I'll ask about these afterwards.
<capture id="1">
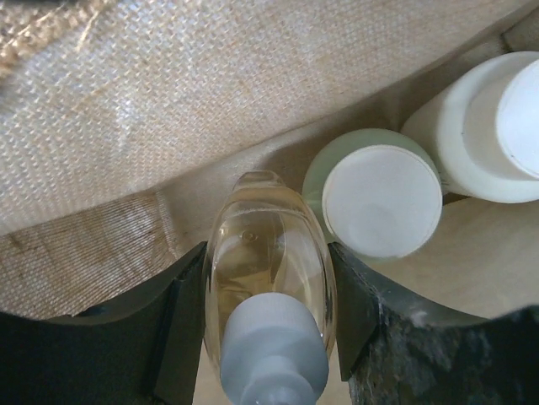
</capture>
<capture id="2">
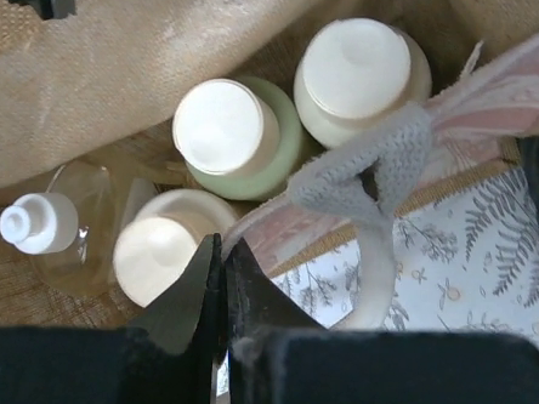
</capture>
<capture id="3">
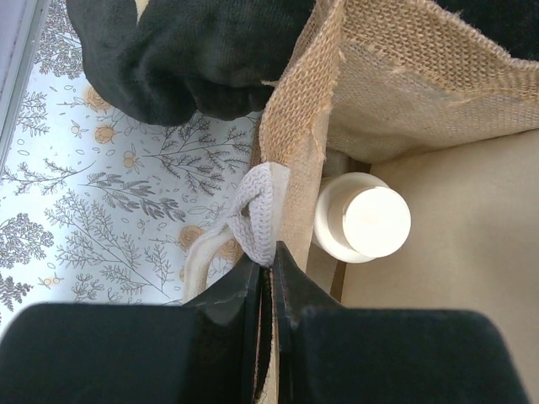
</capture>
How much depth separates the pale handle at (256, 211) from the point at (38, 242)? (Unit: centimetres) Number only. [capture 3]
22.1

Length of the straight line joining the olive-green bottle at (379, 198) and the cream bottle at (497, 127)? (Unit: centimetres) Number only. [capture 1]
4.9

